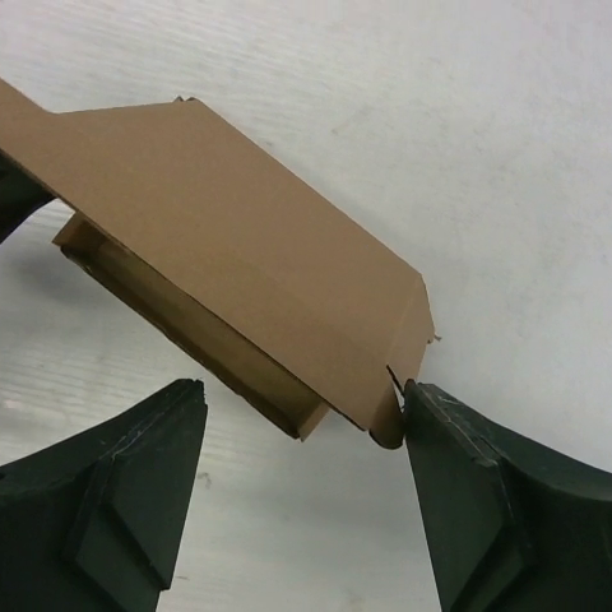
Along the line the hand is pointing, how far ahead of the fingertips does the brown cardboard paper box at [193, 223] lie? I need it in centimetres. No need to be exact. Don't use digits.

three centimetres

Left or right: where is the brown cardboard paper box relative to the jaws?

left

